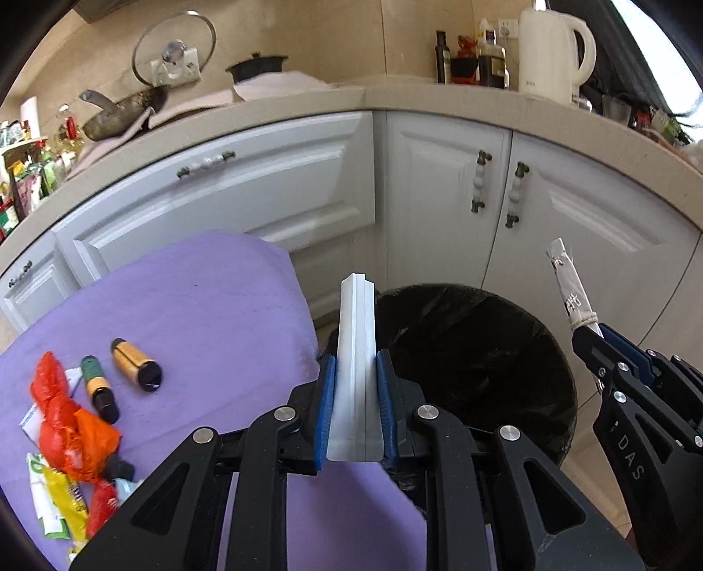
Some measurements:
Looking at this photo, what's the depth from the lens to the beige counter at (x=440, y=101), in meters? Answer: 0.377
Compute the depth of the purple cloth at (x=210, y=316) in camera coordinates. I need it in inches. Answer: 7.8
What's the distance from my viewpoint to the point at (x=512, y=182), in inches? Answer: 14.2
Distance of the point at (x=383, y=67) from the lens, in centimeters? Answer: 57.2
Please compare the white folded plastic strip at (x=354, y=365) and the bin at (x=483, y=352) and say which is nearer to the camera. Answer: white folded plastic strip
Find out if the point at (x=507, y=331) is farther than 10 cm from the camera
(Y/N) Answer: Y.
